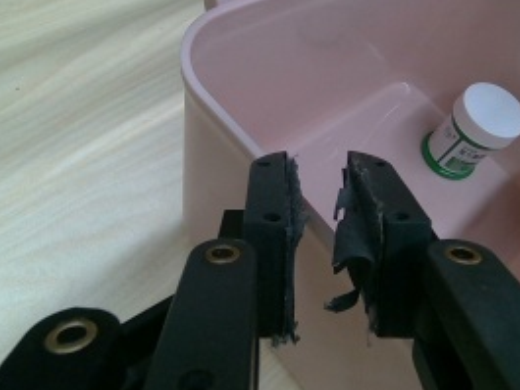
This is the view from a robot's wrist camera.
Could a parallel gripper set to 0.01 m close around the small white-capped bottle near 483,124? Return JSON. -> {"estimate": false}
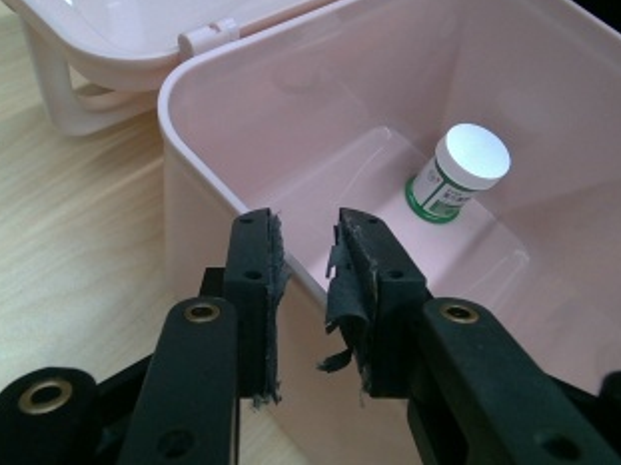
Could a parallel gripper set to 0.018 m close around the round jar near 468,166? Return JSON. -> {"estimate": false}
